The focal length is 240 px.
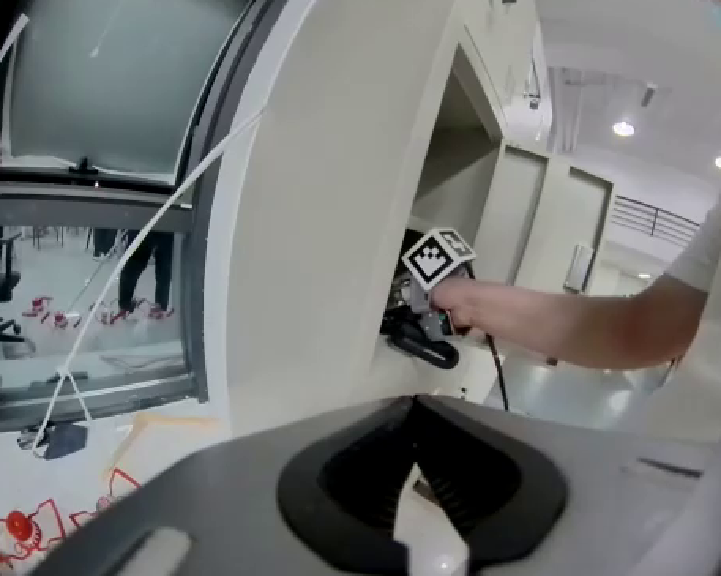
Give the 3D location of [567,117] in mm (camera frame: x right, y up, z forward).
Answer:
(4396, 3853, 3320)

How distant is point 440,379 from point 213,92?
1.03 m

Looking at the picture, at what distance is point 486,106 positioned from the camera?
0.943ft

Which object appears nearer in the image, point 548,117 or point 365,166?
point 365,166

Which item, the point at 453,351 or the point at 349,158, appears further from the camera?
the point at 453,351

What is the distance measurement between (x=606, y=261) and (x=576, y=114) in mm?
3369

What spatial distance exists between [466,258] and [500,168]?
0.770 ft

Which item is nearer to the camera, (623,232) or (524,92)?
(524,92)

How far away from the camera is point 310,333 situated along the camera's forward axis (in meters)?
0.30

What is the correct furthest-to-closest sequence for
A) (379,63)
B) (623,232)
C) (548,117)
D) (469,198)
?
1. (623,232)
2. (548,117)
3. (469,198)
4. (379,63)

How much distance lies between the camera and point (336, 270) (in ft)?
0.87

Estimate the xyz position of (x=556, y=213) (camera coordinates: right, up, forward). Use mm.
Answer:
(366, 143, 347)

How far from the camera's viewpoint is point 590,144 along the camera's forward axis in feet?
11.20

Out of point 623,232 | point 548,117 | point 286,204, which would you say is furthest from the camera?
point 623,232

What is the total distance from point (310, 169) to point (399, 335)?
280mm

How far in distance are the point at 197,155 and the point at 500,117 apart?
0.79 metres

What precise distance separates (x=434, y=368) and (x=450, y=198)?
369 mm

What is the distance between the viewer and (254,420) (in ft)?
1.55

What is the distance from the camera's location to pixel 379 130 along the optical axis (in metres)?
0.22

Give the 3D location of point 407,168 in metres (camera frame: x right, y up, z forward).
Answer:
(0.042, 0.114, 0.208)

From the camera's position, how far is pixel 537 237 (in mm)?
368

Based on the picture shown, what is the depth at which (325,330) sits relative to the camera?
0.923 ft

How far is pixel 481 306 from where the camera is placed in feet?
0.98
